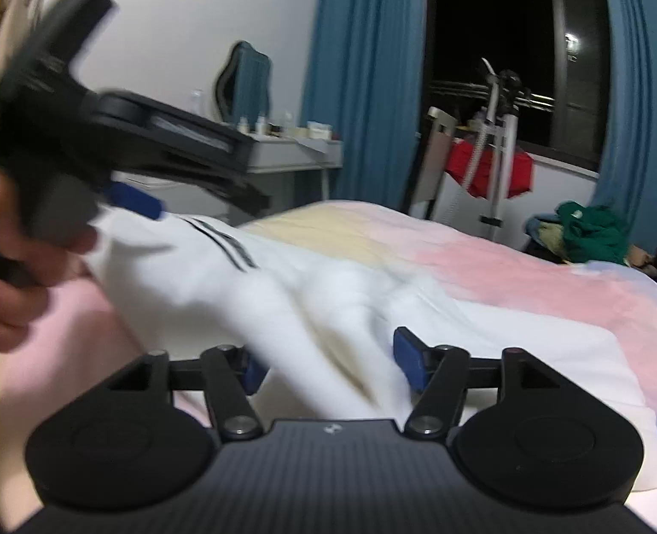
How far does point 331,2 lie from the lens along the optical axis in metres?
1.672

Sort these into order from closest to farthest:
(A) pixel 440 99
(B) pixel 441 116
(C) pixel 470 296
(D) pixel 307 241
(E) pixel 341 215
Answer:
1. (C) pixel 470 296
2. (D) pixel 307 241
3. (E) pixel 341 215
4. (B) pixel 441 116
5. (A) pixel 440 99

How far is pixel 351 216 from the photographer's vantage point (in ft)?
1.966

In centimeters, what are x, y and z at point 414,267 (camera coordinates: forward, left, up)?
(47.2, -13.1, -0.1)

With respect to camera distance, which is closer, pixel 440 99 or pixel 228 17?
pixel 228 17

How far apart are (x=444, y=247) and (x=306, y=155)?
4.308 feet

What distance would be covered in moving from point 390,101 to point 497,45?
0.854m

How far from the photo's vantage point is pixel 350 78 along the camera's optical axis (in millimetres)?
1816

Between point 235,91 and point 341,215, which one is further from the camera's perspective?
point 235,91

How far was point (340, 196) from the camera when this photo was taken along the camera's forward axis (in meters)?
2.097

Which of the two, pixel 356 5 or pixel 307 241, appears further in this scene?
pixel 356 5

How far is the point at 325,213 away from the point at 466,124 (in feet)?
7.216

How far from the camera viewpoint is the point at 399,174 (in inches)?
72.22

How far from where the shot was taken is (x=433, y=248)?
1.737ft

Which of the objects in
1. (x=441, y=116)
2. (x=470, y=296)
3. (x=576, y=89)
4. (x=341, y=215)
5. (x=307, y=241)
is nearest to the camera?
(x=470, y=296)

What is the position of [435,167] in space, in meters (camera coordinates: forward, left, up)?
(1.178, -0.427, 0.397)

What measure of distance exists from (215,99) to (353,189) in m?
1.034

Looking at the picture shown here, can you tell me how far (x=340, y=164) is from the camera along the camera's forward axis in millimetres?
1967

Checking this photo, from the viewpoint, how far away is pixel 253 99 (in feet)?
5.440

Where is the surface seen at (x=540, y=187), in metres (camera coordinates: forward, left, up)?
(1.433, -1.173, 0.436)

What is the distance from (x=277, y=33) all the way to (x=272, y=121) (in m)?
0.617

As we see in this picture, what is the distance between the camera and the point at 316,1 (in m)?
1.723

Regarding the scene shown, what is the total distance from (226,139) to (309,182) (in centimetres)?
213.1
